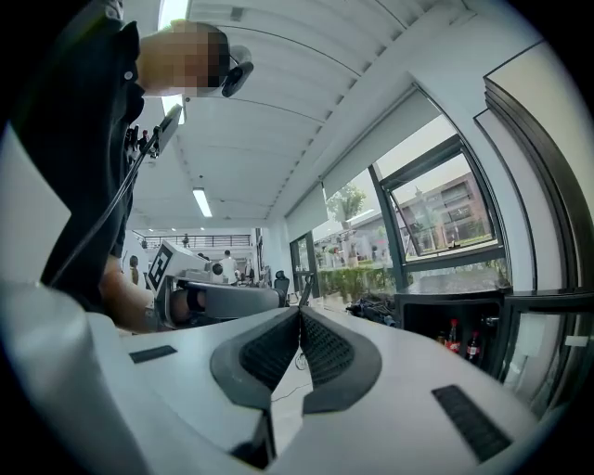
The spot at x=304, y=112 has a depth from the camera of 1.32 m.
The z-distance from the camera to the spot at x=319, y=146 is 1.67 m.
When the spot at x=318, y=231 and the spot at x=357, y=304 are compared by camera distance, the farther is the spot at x=318, y=231.
